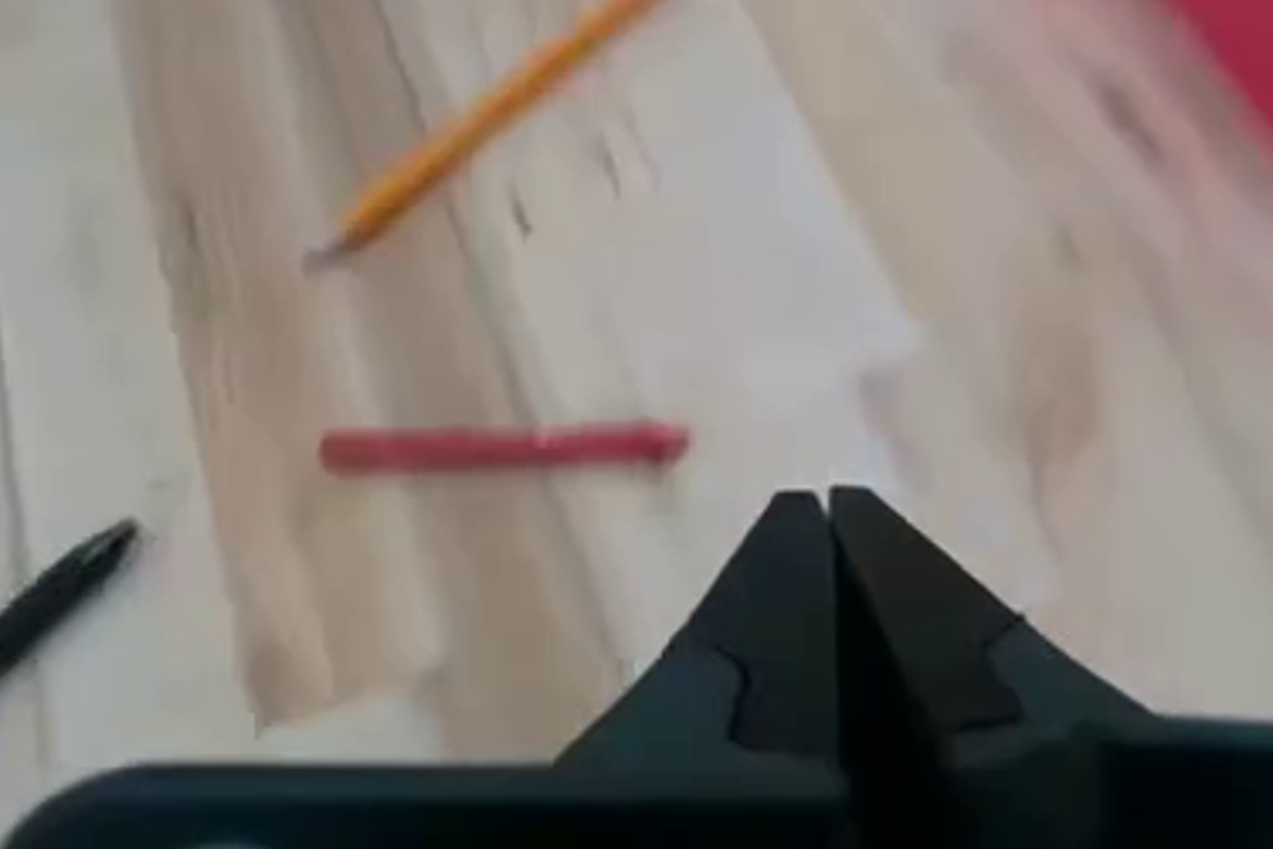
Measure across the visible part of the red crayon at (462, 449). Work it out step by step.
Real size ≈ 8.8 cm
Edges: (320, 453), (687, 443)
Apparent size = √((687 - 320)² + (453 - 443)²) = 367 px
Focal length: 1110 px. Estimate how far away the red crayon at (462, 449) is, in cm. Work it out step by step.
Distance = focal length × real size / apparent size = 1110 × 8.8 / 367 = 26.6 cm
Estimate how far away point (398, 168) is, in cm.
30.0
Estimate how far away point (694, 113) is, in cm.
30.3
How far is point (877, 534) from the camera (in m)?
0.09
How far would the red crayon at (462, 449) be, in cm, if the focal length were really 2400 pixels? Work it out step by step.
Distance = focal length × real size / apparent size = 2400 × 8.8 / 367 = 57.5 cm
